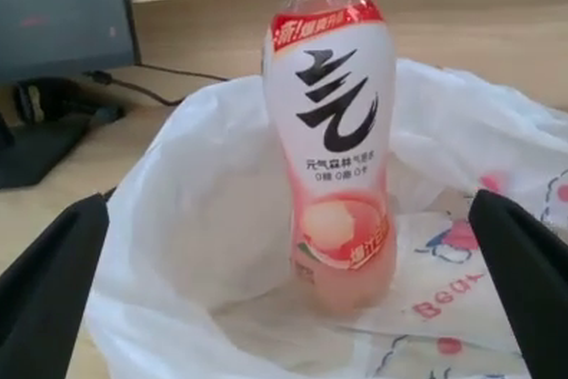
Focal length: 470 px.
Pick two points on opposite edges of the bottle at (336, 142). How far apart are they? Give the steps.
Real span ≈ 5.5 cm
Edge pixels: (282, 143), (388, 142)
Span in the image = √((388 − 282)² + (143 − 142)²) = 106 px
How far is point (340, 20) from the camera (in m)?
0.21
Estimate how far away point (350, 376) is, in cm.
25.6
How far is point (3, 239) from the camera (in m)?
0.46
